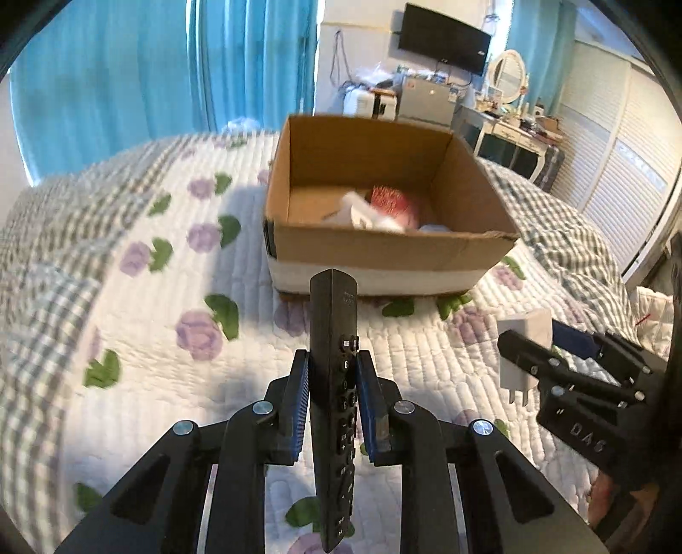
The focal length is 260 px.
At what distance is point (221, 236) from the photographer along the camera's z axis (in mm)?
273

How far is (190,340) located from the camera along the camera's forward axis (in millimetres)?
196

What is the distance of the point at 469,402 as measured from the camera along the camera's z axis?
0.688 ft

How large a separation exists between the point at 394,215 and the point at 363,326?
15.4cm

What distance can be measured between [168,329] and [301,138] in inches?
10.08

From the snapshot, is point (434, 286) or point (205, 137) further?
point (205, 137)

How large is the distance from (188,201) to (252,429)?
31.7cm

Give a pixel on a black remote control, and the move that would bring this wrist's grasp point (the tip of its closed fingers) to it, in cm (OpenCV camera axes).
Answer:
[330,323], offset (0.0, -2.2, -2.1)

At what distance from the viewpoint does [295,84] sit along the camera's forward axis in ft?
4.999

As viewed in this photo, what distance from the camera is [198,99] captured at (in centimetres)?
140.0

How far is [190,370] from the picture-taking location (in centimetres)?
18.7

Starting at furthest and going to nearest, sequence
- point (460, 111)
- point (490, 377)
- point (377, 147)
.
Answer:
point (460, 111) > point (377, 147) > point (490, 377)

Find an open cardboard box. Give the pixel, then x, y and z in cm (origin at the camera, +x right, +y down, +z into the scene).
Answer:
(383, 249), at (3.8, -3.0, 18.6)

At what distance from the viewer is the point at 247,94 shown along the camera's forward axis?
1.524 meters

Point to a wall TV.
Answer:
(443, 38)

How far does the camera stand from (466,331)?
253mm

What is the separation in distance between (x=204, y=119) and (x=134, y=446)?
221.9 cm

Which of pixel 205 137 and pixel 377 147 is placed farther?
pixel 205 137

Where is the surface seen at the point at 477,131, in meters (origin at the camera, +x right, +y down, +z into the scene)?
(1.059, -1.158, 1.417)

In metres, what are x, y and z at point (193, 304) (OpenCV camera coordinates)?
(-0.125, 0.011, 0.216)
